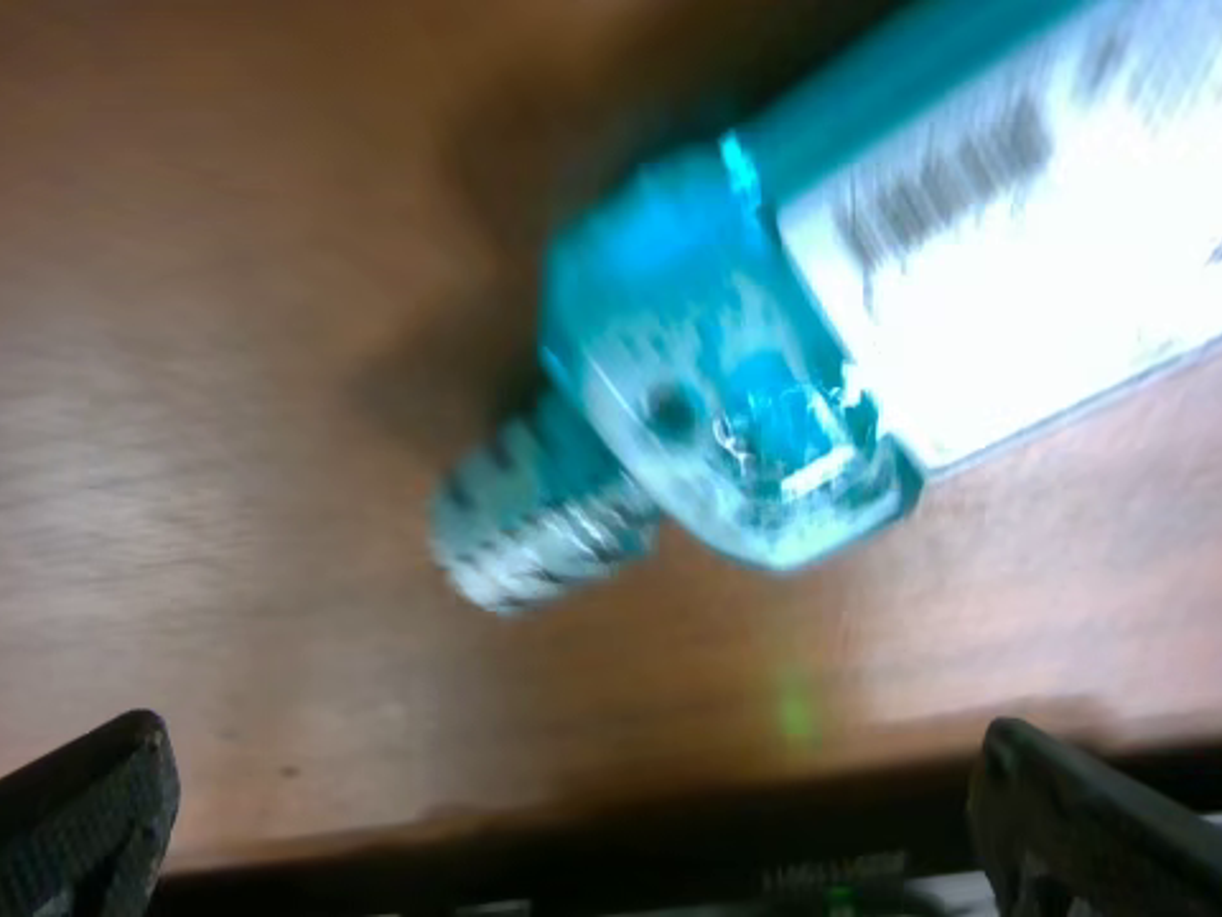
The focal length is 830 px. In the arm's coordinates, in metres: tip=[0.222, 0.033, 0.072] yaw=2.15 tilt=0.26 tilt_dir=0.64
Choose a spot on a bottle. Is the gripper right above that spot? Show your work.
Bottle: pixel (1062, 187)
Going straight down, the gripper lands at: (567, 460)
Offset right in the picture: about 0.061 m
Offset up in the picture: about 0.049 m
Picture right, in the arm's axes = (cos(yaw), sin(yaw)) = (cos(2.15), sin(2.15)) = (-0.547, 0.837)
Picture up, in the arm's axes = (-sin(yaw), cos(yaw)) = (-0.837, -0.547)
Move = offset right * picture right + offset up * picture up = 0.061 * (-0.547, 0.837) + 0.049 * (-0.837, -0.547) = (-0.074, 0.024) m
New position = tip + move = (0.222, 0.033) + (-0.074, 0.024) = (0.148, 0.057) m
Distance to move = sqrt((-0.074)^2 + 0.024^2) = 0.078 m
Lined up (within 0.02 m)? 0.078 >= 0.02, so no
